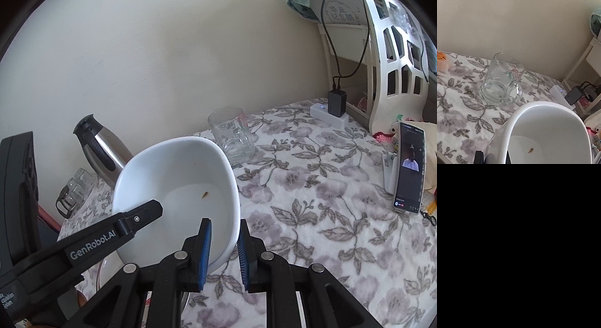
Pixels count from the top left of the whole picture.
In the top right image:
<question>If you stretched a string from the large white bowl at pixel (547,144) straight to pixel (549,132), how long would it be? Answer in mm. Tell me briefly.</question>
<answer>The 3D distance between the large white bowl at pixel (547,144) and pixel (549,132) comes to 18 millimetres.</answer>
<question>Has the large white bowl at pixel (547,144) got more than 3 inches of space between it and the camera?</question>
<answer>yes</answer>
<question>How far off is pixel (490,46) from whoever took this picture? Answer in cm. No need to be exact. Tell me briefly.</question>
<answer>Pixel (490,46) is at a depth of 54 centimetres.</answer>
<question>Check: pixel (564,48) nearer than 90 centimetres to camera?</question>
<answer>yes</answer>
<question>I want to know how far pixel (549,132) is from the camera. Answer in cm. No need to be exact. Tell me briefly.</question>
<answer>The distance between the lens and pixel (549,132) is 15 centimetres.</answer>
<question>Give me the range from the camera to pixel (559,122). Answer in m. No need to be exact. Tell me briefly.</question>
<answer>In this image, the depth of pixel (559,122) is roughly 0.14 metres.</answer>
